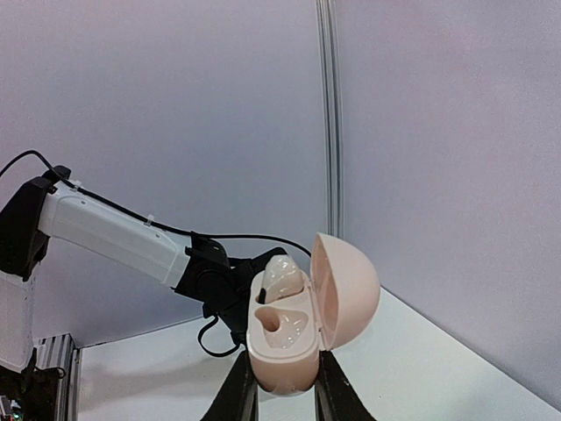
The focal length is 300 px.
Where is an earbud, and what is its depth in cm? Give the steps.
Position in the image: (283, 280)
Edge pixels: (262, 282), (299, 270)
Span in the image = √((299 - 262)² + (282 - 270)²) = 39 px
Physical span ≈ 1.2 cm
Depth = focal length · physical span / span in the image = 300 · 1.2 / 39 = 9.2 cm
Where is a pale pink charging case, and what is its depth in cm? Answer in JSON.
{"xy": [322, 317], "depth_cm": 7.8}
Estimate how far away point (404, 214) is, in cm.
57.0
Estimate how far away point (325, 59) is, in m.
0.64
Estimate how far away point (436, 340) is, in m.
0.49
